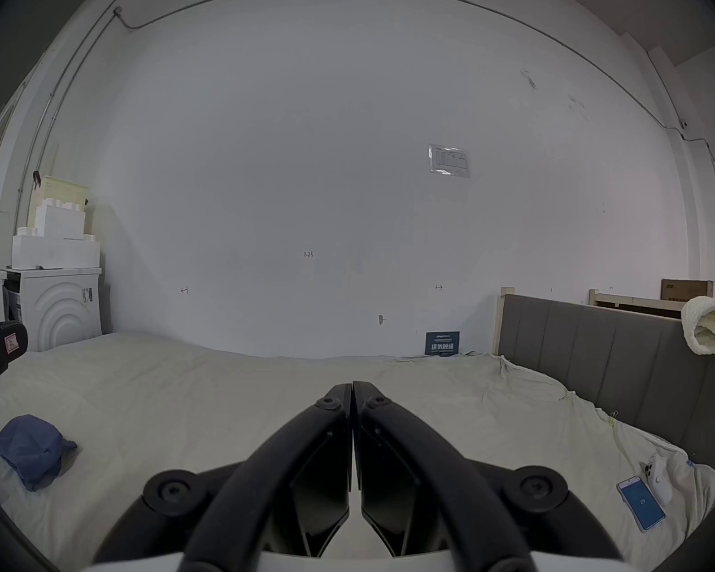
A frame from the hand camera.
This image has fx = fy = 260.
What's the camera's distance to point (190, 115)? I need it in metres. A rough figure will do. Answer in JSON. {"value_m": 1.03}
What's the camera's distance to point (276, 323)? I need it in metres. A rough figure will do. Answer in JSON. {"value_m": 1.13}
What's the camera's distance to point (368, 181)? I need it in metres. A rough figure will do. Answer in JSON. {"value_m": 1.12}
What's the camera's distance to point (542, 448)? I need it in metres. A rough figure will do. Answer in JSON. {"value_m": 0.40}
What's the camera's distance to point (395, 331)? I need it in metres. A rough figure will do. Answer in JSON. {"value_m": 1.17}
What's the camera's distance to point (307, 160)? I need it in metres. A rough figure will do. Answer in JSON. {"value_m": 1.09}
